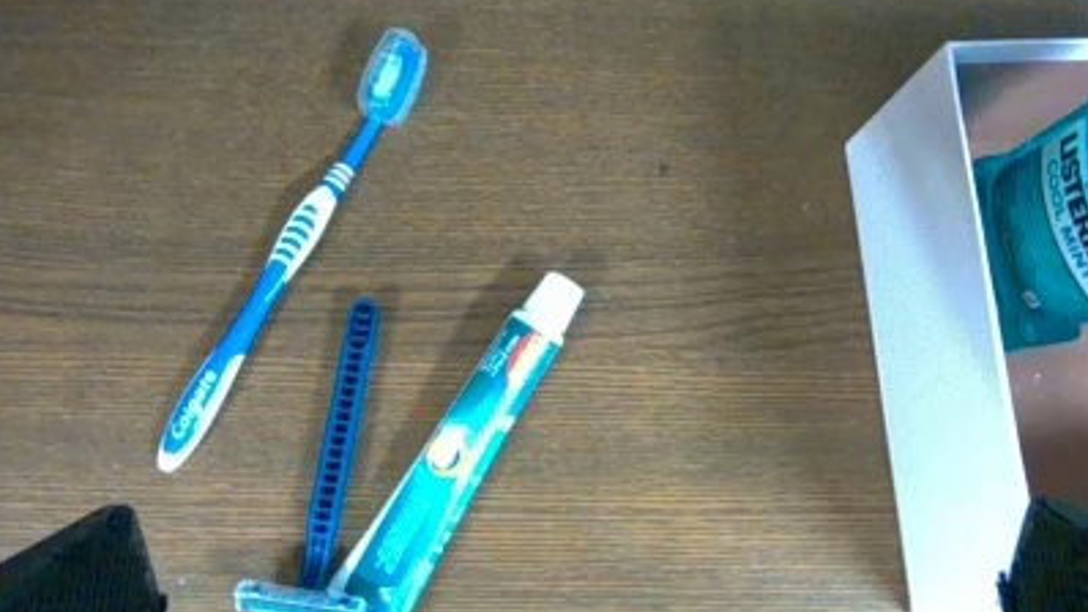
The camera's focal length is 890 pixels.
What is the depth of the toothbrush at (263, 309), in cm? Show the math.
Physical span ≈ 18.3 cm
Edges: (176, 468), (415, 38)
Apparent span = sqrt((415 - 176)^2 + (468 - 38)^2) = 492 px
Depth = focal length * physical span / apparent span = 890 * 18.3 / 492 = 33.1 cm
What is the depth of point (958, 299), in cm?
28.5
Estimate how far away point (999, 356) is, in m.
0.26
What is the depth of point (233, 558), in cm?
31.5
